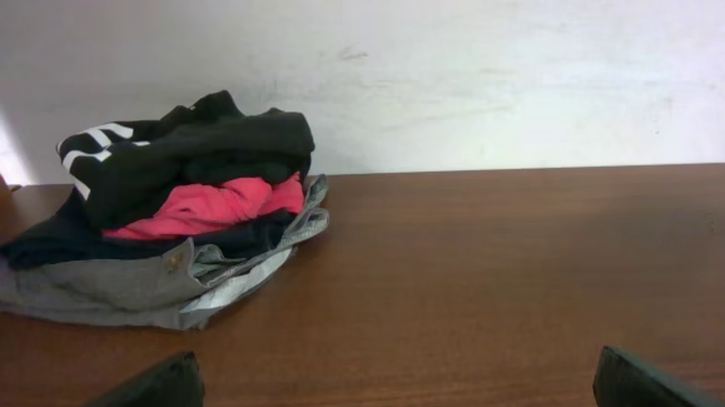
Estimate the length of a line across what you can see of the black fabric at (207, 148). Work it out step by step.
Real span ≈ 21.5 cm
Edge pixels: (77, 185), (306, 121)
Span in pixels = √((306 - 77)² + (185 - 121)²) = 238 px
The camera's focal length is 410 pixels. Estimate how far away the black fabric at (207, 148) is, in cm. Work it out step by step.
Depth = focal length × real span / span in pixels = 410 × 21.5 / 238 = 37.0 cm
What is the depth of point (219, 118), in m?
0.456
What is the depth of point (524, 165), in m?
0.625
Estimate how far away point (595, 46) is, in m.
0.543
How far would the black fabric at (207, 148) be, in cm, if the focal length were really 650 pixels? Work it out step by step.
Depth = focal length × real span / span in pixels = 650 × 21.5 / 238 = 58.7 cm
